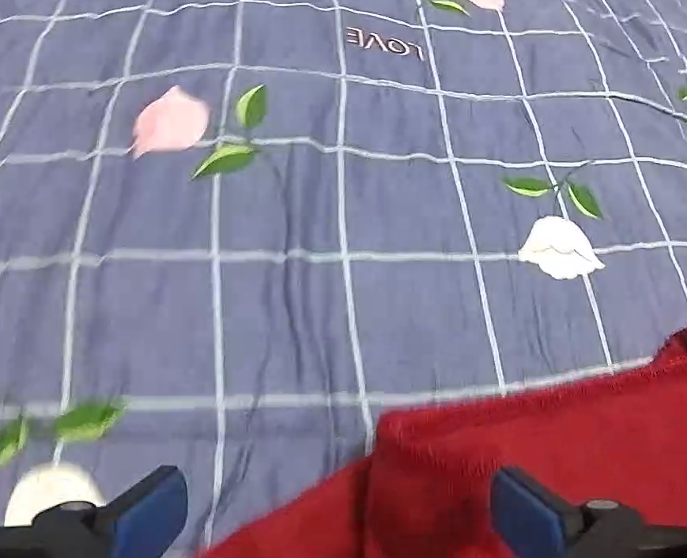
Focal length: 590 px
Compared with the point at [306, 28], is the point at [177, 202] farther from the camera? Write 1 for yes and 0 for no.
0

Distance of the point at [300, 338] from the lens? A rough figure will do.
255 millimeters

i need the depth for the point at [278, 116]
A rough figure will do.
317 millimeters

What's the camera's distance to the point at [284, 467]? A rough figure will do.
224 millimeters

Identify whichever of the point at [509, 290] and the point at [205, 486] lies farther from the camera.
The point at [509, 290]

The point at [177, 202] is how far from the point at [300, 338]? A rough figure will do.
90 millimeters

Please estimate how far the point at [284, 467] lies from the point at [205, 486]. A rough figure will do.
33 millimeters

